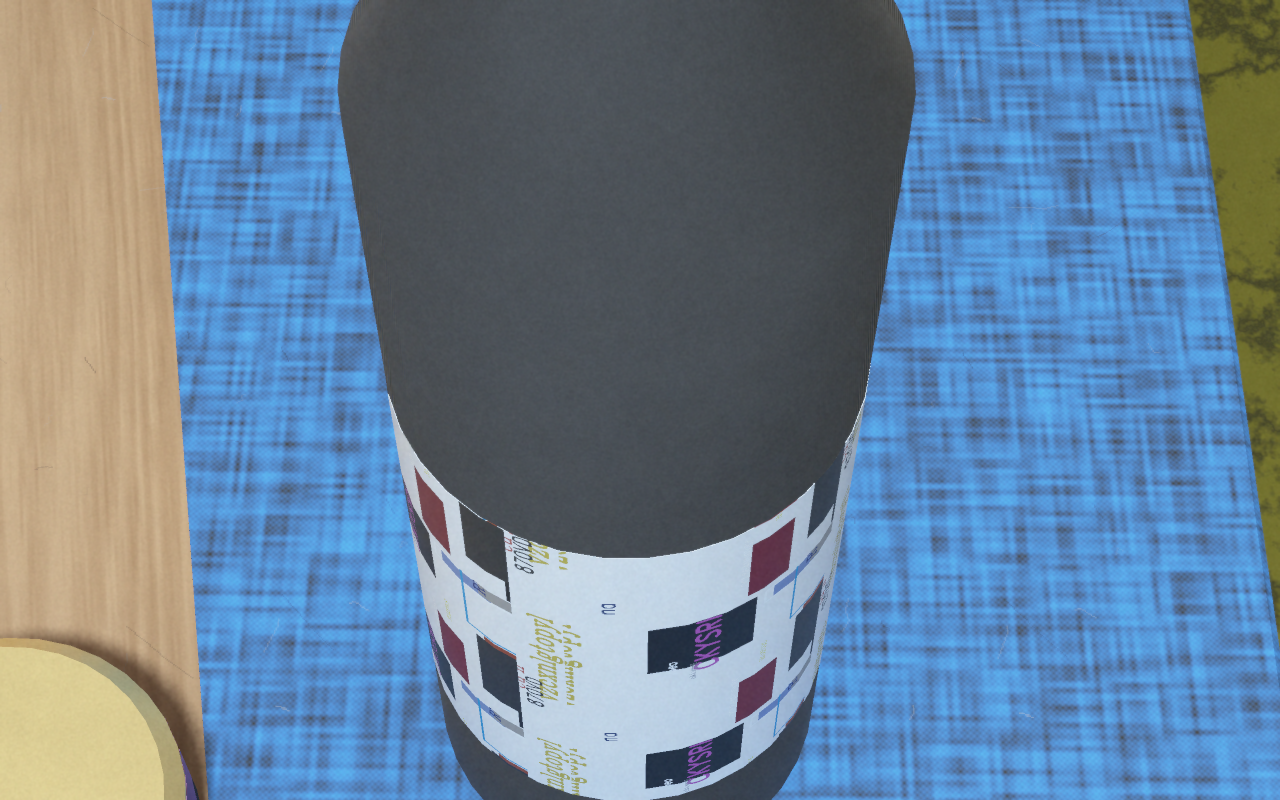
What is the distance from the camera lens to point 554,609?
42.5 centimetres

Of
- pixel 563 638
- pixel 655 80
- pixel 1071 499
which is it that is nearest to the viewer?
pixel 655 80

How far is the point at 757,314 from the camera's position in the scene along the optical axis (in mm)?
344

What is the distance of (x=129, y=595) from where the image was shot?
57.0 cm

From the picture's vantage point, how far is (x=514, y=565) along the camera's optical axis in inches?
16.35

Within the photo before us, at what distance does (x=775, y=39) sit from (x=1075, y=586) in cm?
28.1

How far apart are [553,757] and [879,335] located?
6.73 inches

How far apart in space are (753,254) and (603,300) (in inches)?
0.88

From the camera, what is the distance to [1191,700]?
557 mm

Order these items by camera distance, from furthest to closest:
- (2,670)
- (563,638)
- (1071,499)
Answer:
(1071,499)
(2,670)
(563,638)

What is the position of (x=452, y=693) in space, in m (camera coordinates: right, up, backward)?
(-0.040, -0.063, -0.505)

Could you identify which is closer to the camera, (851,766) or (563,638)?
(563,638)

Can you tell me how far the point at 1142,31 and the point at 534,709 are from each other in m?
0.300

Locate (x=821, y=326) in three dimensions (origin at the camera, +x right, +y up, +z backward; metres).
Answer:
(0.028, 0.011, -0.361)

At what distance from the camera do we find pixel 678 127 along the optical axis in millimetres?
321

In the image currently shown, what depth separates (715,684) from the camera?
18.00 inches

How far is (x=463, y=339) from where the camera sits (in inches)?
14.01

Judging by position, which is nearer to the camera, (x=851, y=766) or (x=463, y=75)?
(x=463, y=75)

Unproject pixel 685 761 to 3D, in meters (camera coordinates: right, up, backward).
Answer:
(0.009, -0.075, -0.487)

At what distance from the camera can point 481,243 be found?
335mm

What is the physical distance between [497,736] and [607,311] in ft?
0.598

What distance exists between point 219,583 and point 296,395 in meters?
0.055

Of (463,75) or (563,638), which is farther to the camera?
(563,638)
